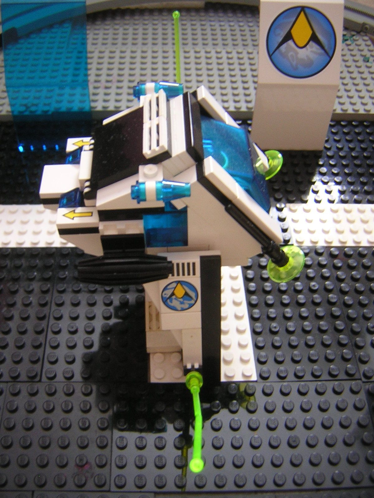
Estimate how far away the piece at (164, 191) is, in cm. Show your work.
Edges: (130, 192), (190, 190)
Real size: about 2.0 cm
Size in pixels = sqrt((190 - 130)^2 + (192 - 190)^2) = 60 px
Focal length: about 520 px
Depth = focal length * real size / size in pixels = 520 * 2.0 / 60 = 17.3 cm
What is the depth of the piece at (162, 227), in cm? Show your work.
Edges: (165, 202), (165, 247)
Real size: about 1.7 cm
Size in pixels = 247 - 202 = 45 px
Depth = focal length * real size / size in pixels = 520 * 1.7 / 45 = 19.6 cm
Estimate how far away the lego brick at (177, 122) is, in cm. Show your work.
Edges: (176, 96), (178, 154)
Real size: about 2.1 cm
Size in pixels = sqrt((178 - 176)^2 + (154 - 96)^2) = 58 px
Depth = focal length * real size / size in pixels = 520 * 2.1 / 58 = 18.8 cm
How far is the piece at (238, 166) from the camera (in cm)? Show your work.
Edges: (201, 115), (268, 213)
Real size: about 4.6 cm
Size in pixels = sqrt((268 - 201)^2 + (213 - 115)^2) = 119 px
Depth = focal length * real size / size in pixels = 520 * 4.6 / 119 = 20.1 cm
